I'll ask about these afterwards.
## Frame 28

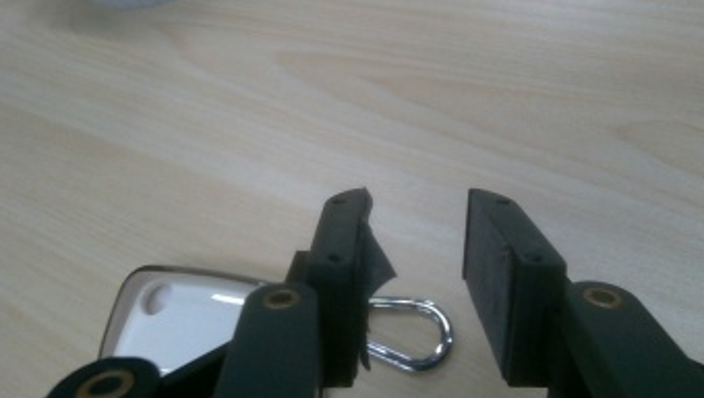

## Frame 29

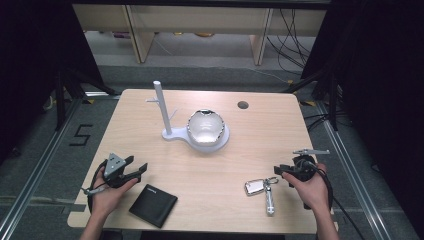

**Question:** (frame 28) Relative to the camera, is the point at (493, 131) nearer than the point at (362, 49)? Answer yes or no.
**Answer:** Yes.

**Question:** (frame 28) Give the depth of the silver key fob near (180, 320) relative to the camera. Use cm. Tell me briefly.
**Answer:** Somewhere near 16.5 cm.

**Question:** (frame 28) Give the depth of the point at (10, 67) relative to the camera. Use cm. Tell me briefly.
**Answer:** The camera is 26.5 cm from the point at (10, 67).

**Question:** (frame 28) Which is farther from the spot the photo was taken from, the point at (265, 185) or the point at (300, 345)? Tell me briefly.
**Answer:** The point at (265, 185) lies farther out.

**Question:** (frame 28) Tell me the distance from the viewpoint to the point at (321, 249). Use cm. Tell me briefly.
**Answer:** Depth: 7.9 cm.

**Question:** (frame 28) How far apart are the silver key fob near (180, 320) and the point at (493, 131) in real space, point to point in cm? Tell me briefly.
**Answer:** That's roughly 13.4 cm.

